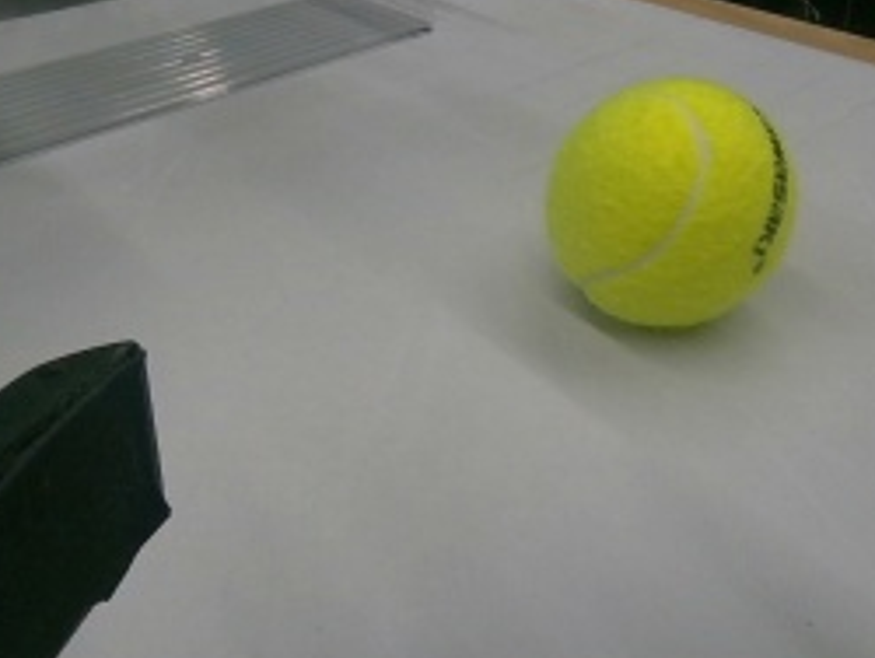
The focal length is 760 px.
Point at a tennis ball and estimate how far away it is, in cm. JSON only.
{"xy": [673, 176], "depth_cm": 17.8}
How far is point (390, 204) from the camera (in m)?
0.27
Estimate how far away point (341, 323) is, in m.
0.22
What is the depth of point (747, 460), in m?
0.18
